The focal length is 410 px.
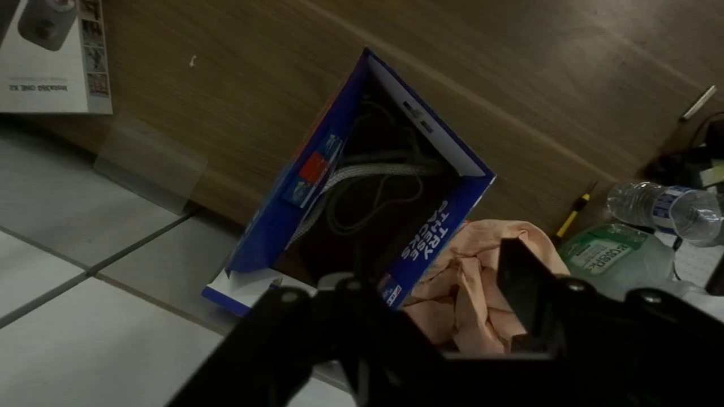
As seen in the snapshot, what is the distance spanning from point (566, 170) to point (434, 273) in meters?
0.26

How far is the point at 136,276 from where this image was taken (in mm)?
402

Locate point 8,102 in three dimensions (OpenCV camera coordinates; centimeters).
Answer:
(-43.1, -12.6, 50.4)

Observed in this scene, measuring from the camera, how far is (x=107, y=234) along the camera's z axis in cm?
44.9

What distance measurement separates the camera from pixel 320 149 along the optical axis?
1.287 feet

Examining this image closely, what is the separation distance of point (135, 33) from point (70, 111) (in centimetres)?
13.5

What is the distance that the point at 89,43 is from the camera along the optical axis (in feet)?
1.71

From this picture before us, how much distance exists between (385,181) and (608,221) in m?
0.36

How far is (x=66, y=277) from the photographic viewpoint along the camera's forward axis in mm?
351

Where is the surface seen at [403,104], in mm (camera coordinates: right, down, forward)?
(40, -102, 416)

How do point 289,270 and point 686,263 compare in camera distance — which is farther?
point 686,263

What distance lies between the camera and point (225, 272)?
40.1 centimetres

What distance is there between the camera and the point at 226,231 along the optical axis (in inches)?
24.66

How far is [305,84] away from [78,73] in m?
0.28

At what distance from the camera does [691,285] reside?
467mm

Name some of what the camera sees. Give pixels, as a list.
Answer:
- white string (384, 169)

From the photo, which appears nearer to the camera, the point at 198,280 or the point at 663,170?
the point at 198,280

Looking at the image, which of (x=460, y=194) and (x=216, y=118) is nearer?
(x=460, y=194)
